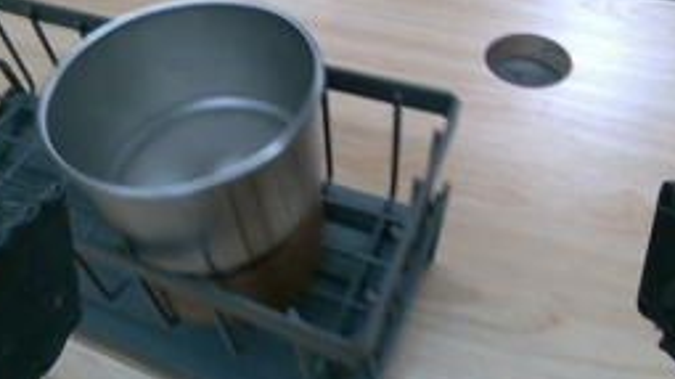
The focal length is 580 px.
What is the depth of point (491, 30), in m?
0.365
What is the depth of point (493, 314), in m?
0.244
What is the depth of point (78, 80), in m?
0.175
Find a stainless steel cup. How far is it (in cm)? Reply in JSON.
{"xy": [178, 120], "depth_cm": 20.5}
